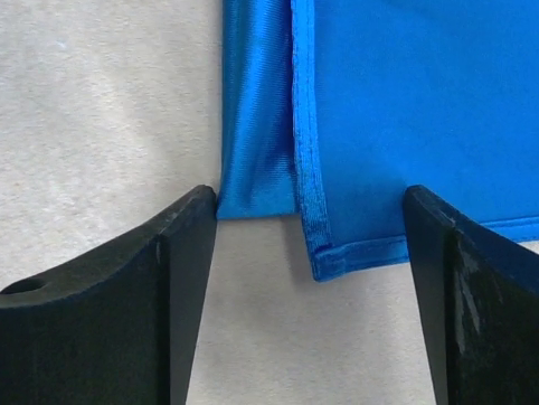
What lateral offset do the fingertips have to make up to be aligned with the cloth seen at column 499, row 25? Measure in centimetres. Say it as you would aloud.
Six centimetres to the right.
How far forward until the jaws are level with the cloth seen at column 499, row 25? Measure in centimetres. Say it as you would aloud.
Five centimetres.
